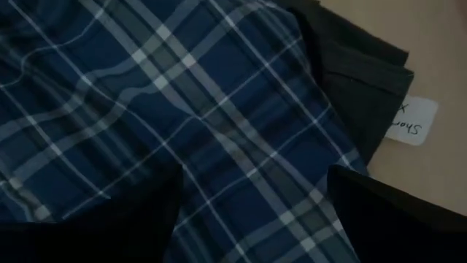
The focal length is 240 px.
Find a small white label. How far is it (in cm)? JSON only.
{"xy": [412, 120], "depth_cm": 19.0}
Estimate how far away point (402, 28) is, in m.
0.195
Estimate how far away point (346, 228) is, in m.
0.093
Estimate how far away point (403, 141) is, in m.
0.191
